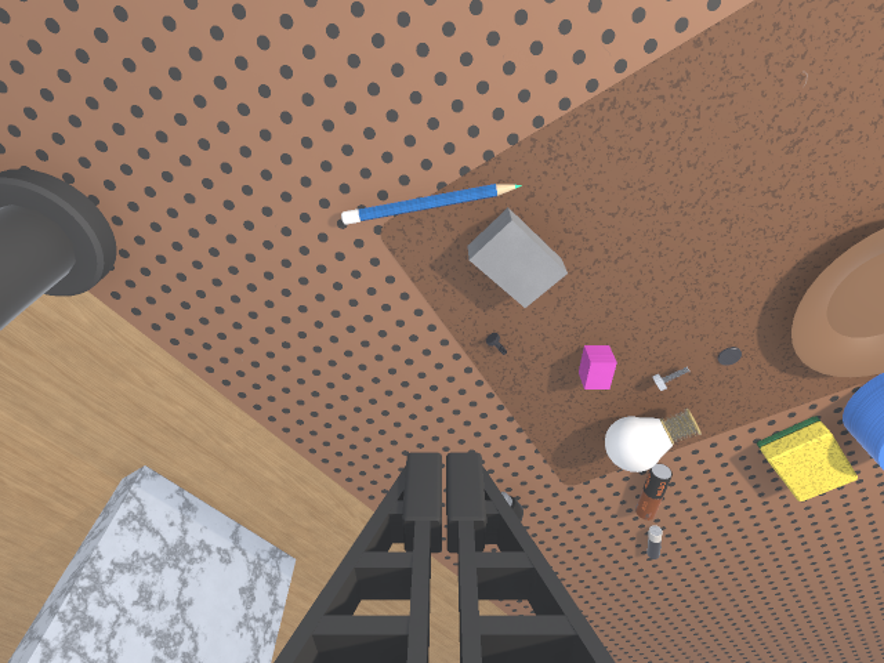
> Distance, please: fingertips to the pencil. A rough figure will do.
10 inches
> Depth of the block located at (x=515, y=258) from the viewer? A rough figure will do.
14 inches
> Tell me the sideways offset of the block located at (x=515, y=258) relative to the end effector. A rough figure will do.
right 2 inches
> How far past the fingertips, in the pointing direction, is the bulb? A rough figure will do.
9 inches
